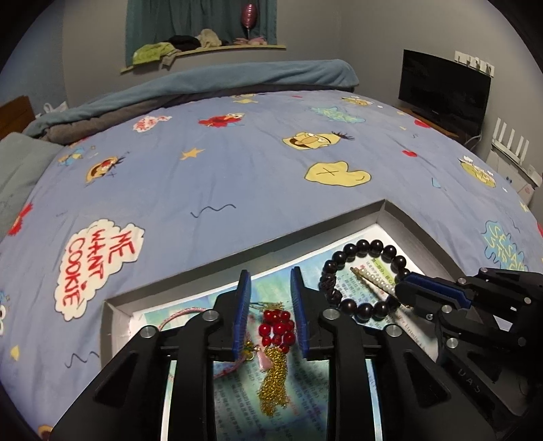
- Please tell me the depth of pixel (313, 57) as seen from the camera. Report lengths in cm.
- The estimated depth of pixel (313, 57) from the camera is 170.3 centimetres.
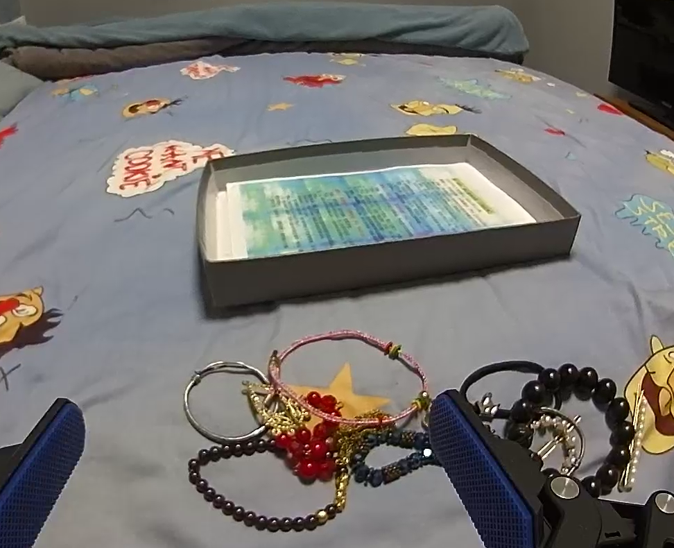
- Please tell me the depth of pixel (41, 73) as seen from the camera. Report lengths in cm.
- The estimated depth of pixel (41, 73) from the camera is 93.9 centimetres.
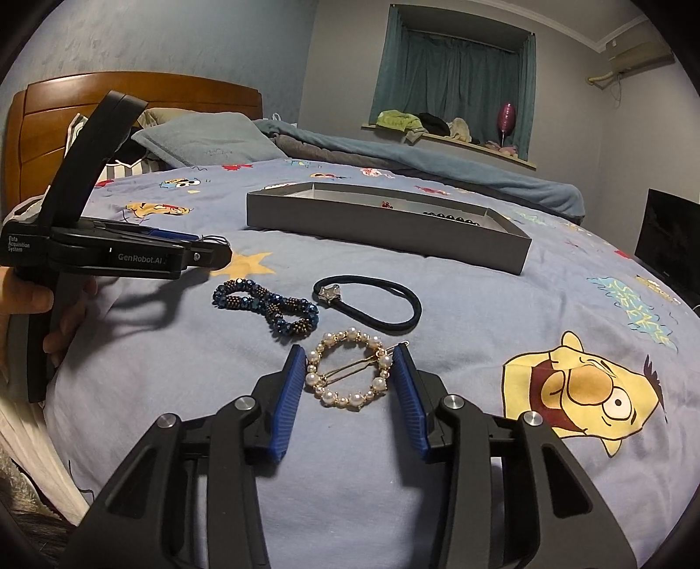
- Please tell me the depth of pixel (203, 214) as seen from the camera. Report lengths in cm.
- The estimated depth of pixel (203, 214) from the camera is 31.8 centimetres.
